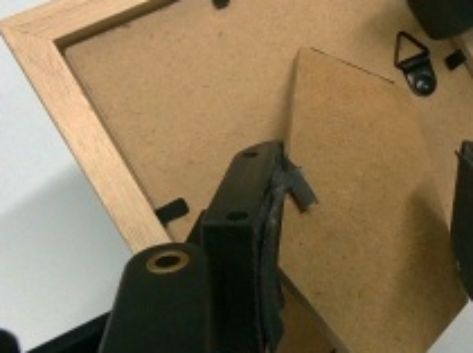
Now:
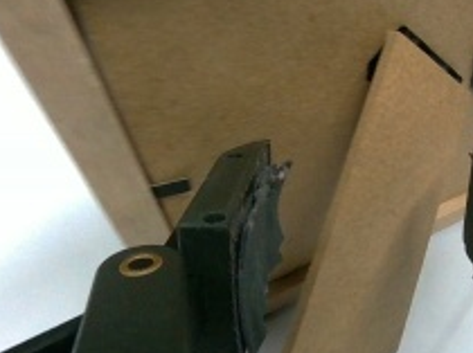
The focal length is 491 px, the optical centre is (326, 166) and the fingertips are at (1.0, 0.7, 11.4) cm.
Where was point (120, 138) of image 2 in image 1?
[120, 162]
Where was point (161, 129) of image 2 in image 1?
[149, 154]
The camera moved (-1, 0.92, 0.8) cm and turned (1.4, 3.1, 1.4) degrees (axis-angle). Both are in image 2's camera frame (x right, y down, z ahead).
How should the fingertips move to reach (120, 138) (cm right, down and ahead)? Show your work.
In image 1: (120, 162)
Lens distortion: small
Without the rotation = (120, 162) rotated by (-1.4, -3.1, -1.4) degrees = (88, 180)
Shift in y = 180 - 138 = 42 px
Pixels from centre = 180 - 166 = 14 px
Depth = (focal length * move down - pixels from centre * move ahead) / shift = (491 * 0.92 - 14 * 0.8) / 42 = (451.72 - 11.2) / 42 = 440.52 / 42 = 10.5 cm
Right of the camera = (x - centre x) * depth / focal length = (120 - 326) * 10.5 / 491 = -4.4 cm
Down from the camera = (y - centre y) * depth / focal length = (138 - 166) * 10.5 / 491 = -0.6 cm
Offset = (right, down, depth) - fingertips = (-4.4, -0.6, 10.5) - (1.0, 0.7, 11.4) = (-5.4, -1.3, -0.9) cm
If I closed now, would that point be between the fingertips? no
